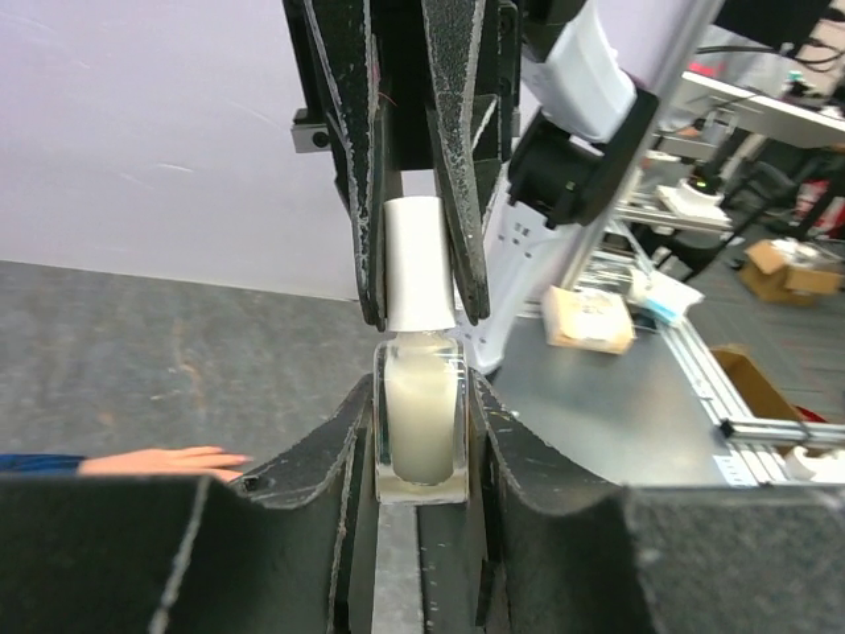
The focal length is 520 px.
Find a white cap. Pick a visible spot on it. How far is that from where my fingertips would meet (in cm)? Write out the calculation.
Where the fingertips would meet: pixel (424, 383), depth ≈ 14.9 cm
White cap: pixel (420, 297), depth ≈ 11.6 cm
Forward = object depth − fingertip depth = 11.6 − 14.9 = -3.3 cm
Right of the fingertips ≈ -0.1 cm
Down from the fingertips ≈ -2.3 cm
Distance = √(forward² + right² + down²) = √((-3.3)² + (-0.1)² + (-2.3)²) = 4.0 cm
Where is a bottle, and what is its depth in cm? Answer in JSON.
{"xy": [420, 399], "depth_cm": 10.2}
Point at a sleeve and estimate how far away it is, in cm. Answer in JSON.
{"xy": [13, 462], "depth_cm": 50.1}
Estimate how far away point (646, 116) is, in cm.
42.9
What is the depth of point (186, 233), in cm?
81.2
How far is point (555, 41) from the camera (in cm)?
29.6
